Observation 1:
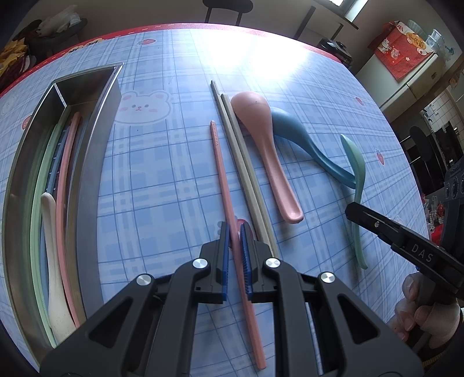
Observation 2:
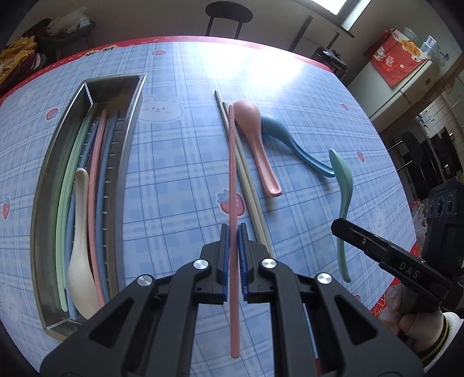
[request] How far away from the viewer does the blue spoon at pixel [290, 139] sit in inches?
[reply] 8.8 in
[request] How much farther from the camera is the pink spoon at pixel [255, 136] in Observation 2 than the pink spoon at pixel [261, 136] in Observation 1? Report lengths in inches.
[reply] 2.0 in
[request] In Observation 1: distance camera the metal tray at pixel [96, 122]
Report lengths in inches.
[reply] 3.6 in
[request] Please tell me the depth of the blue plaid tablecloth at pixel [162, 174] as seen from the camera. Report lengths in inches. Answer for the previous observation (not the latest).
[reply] 5.2 in
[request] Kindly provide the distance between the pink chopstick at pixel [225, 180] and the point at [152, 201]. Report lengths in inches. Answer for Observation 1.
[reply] 2.3 in
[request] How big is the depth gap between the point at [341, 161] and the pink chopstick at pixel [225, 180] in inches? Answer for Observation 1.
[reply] 2.1 in
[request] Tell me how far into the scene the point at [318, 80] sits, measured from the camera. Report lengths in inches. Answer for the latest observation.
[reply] 14.8 in
